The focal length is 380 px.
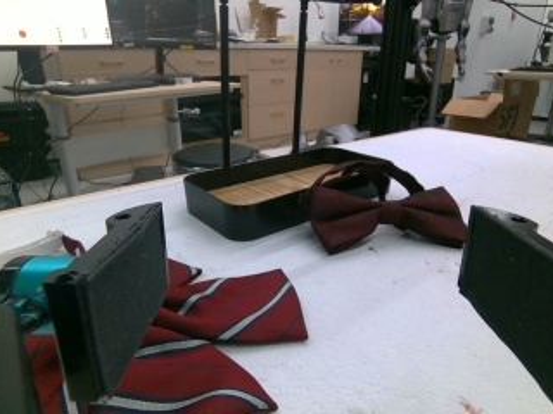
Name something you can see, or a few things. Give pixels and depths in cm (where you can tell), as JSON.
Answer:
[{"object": "black tray", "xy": [256, 214], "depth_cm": 28.4}, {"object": "plain dark-red bow tie", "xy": [389, 214]}, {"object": "striped dark-red bow tie", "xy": [204, 337]}]

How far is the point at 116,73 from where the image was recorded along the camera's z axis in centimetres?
229.5

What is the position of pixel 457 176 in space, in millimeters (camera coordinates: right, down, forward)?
(216, -36, 446)

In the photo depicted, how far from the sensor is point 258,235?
29.3 cm

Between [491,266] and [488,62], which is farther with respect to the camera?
[488,62]

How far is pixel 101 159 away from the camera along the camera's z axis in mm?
1772

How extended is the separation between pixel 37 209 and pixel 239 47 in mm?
2542

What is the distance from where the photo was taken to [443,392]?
16.1 centimetres

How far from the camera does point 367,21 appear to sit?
344.7cm

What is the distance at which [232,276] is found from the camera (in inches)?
9.56

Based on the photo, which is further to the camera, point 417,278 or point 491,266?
point 417,278

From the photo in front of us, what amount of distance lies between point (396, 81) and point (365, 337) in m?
1.553

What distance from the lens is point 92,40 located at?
154.6 centimetres

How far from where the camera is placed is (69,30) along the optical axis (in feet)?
4.829

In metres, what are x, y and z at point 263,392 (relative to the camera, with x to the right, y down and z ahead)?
(-0.005, 0.076, 0.153)

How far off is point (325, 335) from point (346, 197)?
4.99 inches

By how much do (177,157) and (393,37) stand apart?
1000mm
